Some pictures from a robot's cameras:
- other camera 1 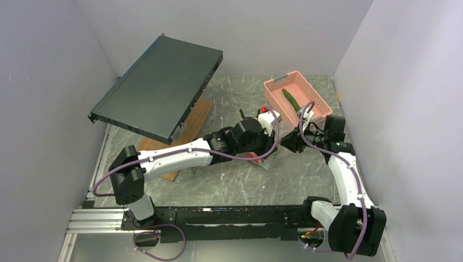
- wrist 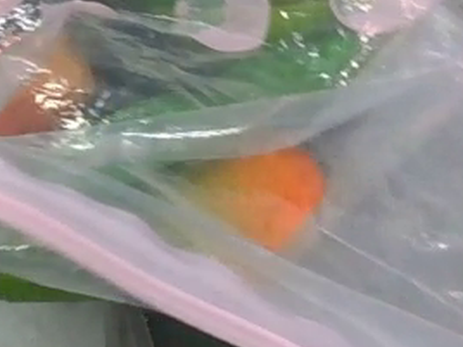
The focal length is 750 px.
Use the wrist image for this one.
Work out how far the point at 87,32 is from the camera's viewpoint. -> 20.3 centimetres from the camera.
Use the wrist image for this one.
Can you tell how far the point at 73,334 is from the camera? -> The point at 73,334 sits about 30.0 centimetres away.
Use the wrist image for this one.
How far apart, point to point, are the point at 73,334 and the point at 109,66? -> They're about 14.2 centimetres apart.
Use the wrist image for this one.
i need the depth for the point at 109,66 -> About 19.8 centimetres.
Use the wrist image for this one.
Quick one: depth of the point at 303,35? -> Around 21.0 centimetres.
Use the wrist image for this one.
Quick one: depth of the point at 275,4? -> It's roughly 21.1 centimetres from the lens.
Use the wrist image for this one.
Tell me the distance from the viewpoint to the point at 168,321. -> 9.6 centimetres.
